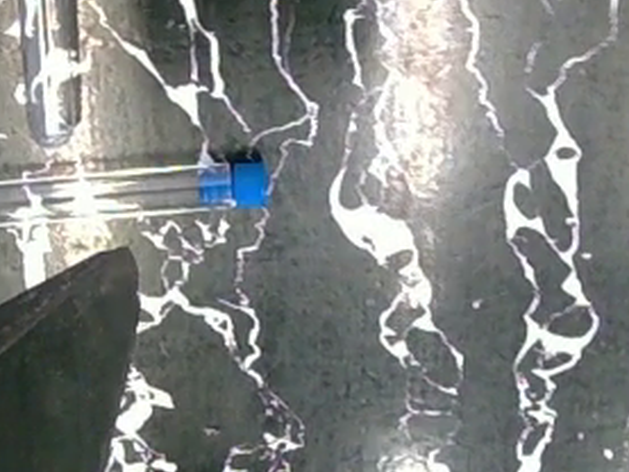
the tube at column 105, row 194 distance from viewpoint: 26 centimetres
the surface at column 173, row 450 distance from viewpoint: 30 centimetres
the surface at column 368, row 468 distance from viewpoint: 31 centimetres
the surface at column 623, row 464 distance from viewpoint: 32 centimetres
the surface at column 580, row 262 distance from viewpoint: 29 centimetres
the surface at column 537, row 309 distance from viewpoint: 29 centimetres
